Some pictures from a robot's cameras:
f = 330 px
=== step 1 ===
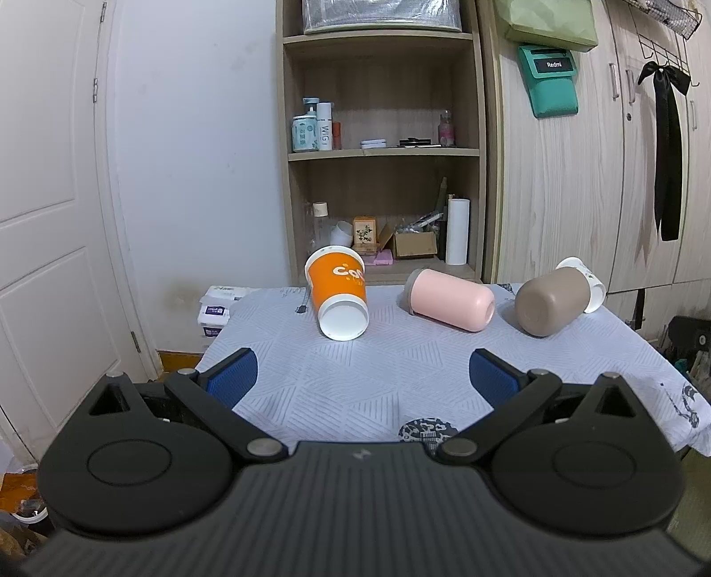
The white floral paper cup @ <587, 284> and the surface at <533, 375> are 396 mm apart.
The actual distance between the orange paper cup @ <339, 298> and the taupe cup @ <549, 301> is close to 256 mm.
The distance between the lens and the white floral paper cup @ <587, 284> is 388 mm.
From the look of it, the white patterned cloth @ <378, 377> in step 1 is 336 mm from the camera.
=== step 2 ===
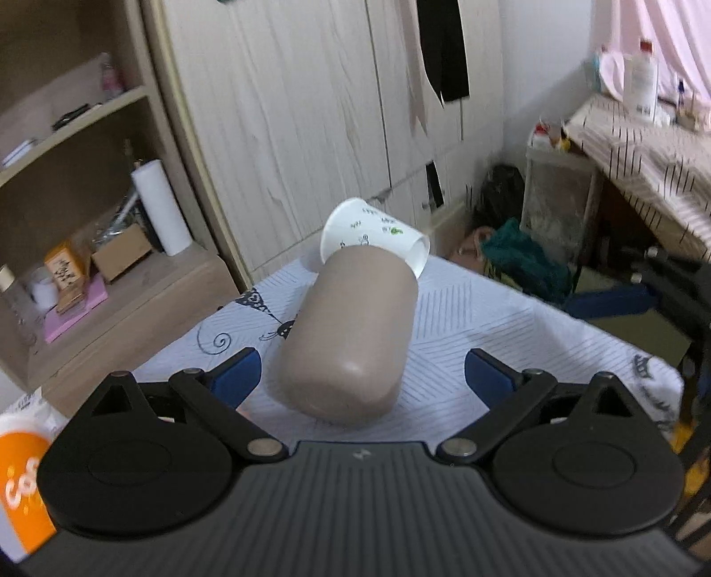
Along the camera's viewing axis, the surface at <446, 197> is 993 mm out.
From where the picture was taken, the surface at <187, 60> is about 340 mm away.
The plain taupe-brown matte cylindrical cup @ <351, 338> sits 179 mm from the camera.
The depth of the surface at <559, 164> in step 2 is 765 mm.
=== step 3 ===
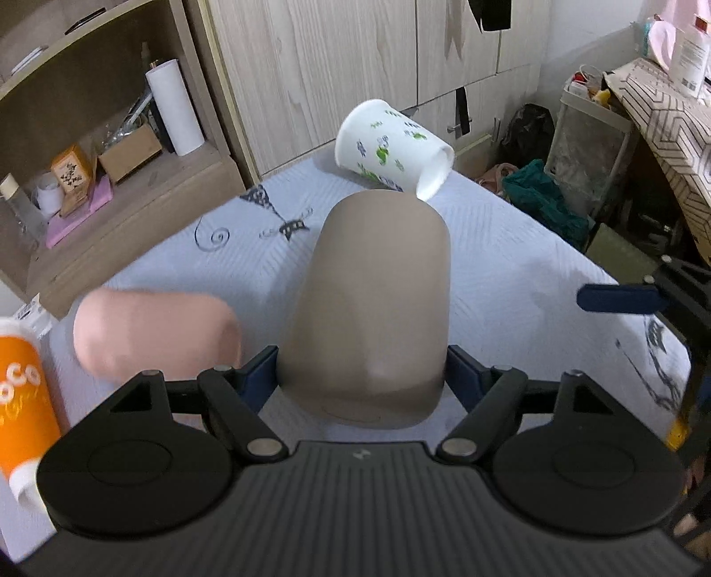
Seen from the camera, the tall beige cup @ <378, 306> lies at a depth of 121 mm.
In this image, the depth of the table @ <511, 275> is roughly 222 mm.
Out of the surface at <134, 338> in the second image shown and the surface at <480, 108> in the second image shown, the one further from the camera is the surface at <480, 108> in the second image shown.
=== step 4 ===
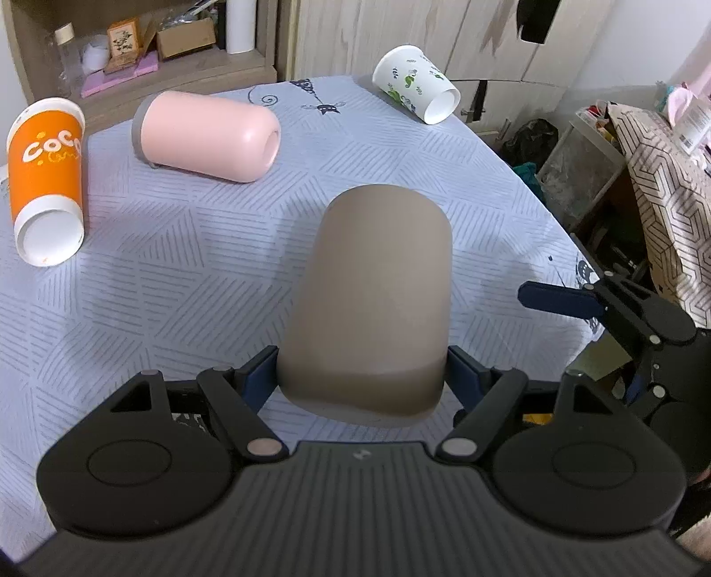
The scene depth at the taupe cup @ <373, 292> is 122 mm.
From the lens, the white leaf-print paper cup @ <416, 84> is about 306 mm away.
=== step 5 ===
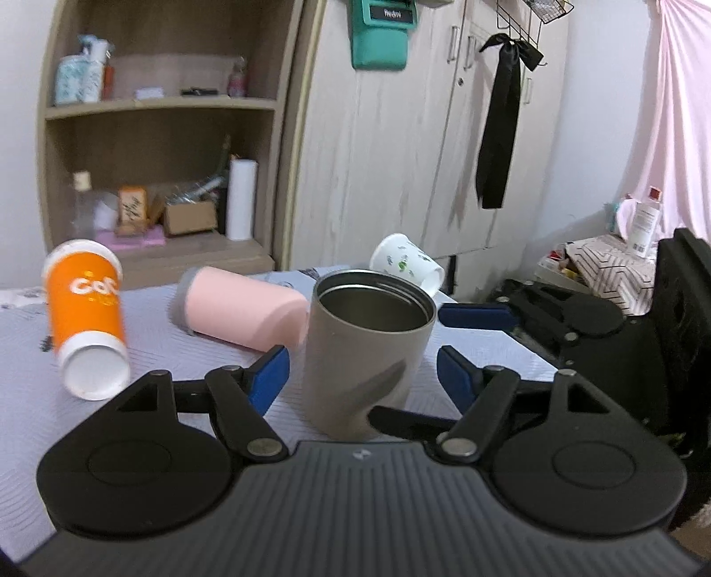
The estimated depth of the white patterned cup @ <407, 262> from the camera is 423 mm.
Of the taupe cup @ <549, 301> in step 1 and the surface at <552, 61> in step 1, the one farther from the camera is the surface at <552, 61> in step 1.
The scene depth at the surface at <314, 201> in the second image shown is 616 mm.
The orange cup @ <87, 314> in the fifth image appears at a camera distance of 183 mm.
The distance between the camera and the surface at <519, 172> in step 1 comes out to 680 mm.
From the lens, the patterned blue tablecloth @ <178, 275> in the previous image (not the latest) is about 196 mm away.
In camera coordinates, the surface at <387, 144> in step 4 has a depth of 302 mm.
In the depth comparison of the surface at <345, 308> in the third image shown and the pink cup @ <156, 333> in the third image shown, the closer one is the surface at <345, 308> in the third image shown.
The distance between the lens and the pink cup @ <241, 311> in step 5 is 265 mm.
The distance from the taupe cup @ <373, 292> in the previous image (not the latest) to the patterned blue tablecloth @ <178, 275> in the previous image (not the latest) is 145 mm.
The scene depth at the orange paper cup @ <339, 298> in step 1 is 388 mm.
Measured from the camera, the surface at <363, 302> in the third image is 121 mm away.
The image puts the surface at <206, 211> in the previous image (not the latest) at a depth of 226 mm.
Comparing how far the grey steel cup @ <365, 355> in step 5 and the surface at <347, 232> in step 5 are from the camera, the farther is the surface at <347, 232> in step 5.
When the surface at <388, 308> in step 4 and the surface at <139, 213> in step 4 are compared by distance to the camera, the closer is the surface at <388, 308> in step 4.
